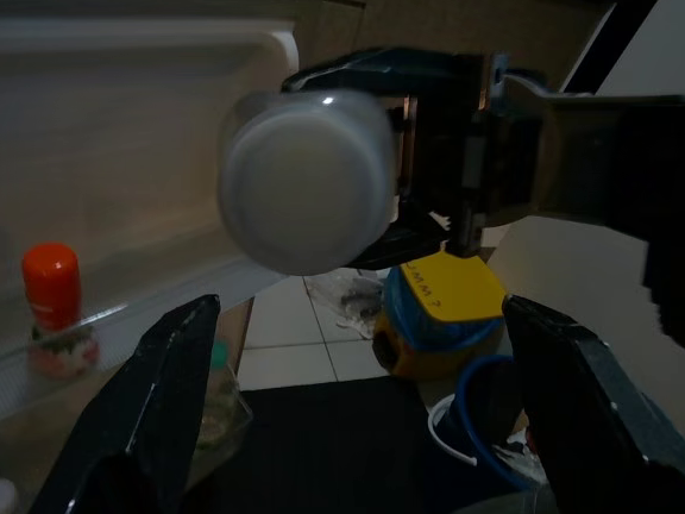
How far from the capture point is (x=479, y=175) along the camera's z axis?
17.0cm

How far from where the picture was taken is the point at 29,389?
11.53 inches

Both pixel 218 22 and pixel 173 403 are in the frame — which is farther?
pixel 218 22

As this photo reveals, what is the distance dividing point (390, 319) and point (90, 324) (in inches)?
36.83

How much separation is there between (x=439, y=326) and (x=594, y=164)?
94.6 centimetres

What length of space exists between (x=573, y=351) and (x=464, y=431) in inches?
33.91

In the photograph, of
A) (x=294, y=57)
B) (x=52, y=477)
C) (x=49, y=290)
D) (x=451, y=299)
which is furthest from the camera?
(x=451, y=299)

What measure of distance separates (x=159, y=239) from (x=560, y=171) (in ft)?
1.136

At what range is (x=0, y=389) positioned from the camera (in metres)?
0.285

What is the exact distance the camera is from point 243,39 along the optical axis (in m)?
0.369

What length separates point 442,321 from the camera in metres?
1.064

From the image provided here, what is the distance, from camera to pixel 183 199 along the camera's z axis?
42.3cm

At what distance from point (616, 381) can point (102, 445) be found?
76mm

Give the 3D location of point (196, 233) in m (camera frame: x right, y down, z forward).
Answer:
(-0.135, -0.022, 0.441)

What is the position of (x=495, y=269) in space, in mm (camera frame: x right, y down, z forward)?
(388, 32, 1219)

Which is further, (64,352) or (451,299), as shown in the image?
(451,299)

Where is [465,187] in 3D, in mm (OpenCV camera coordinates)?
(44, -25, 173)

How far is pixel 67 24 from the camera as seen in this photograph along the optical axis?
0.902 feet

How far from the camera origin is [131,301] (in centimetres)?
35.7

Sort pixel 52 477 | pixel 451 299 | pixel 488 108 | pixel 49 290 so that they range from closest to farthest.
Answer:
pixel 52 477 → pixel 488 108 → pixel 49 290 → pixel 451 299

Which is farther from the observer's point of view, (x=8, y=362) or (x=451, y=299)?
(x=451, y=299)

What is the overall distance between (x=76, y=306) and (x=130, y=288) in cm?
7.9

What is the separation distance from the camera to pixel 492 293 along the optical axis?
1.161m
